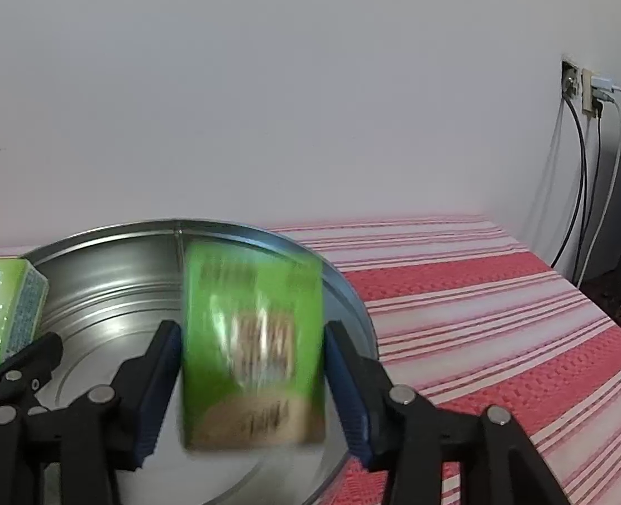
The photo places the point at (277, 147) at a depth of 38.2 cm.
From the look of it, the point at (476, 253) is 43.1 cm from the camera.
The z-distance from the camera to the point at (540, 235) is 62.9 cm.
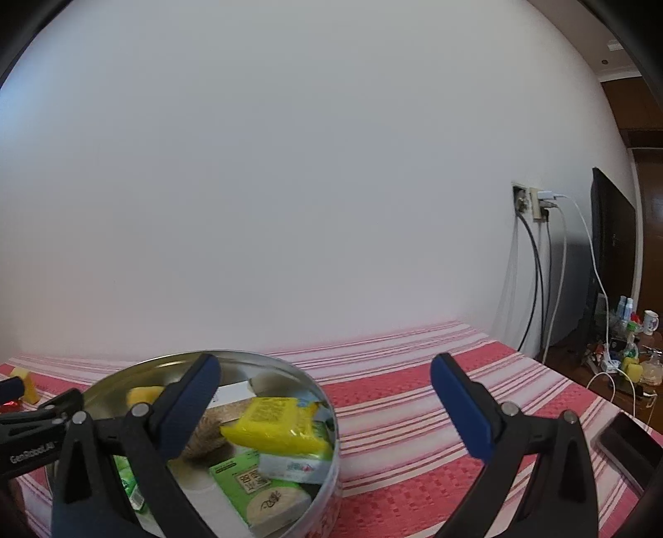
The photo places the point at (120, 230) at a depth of 32.2 cm.
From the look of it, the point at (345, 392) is 29.6 cm from the camera.
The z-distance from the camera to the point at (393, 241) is 42.7 cm.
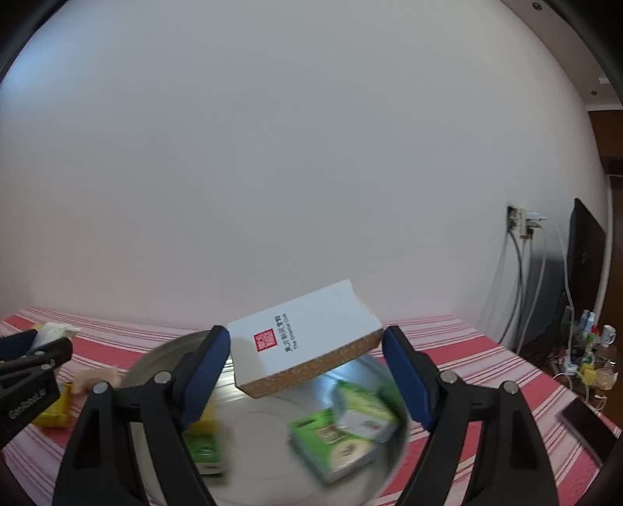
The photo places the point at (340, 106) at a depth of 36.2 cm.
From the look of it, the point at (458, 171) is 43.7 cm from the camera.
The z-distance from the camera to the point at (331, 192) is 40.4 cm.
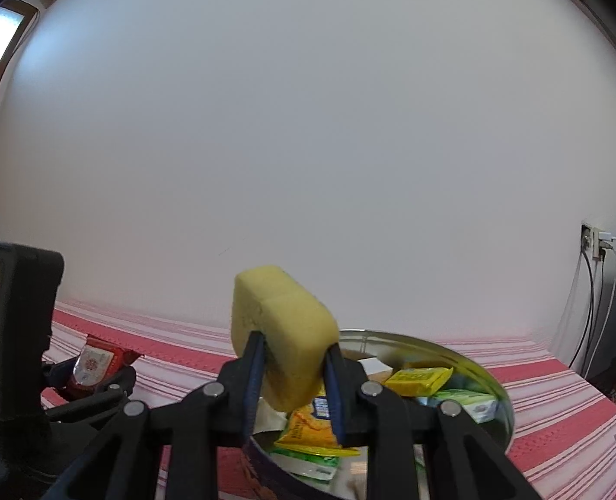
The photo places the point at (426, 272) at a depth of 42.6 cm.
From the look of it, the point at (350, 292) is 42.9 cm from the camera.
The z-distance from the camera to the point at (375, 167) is 40.4 cm.
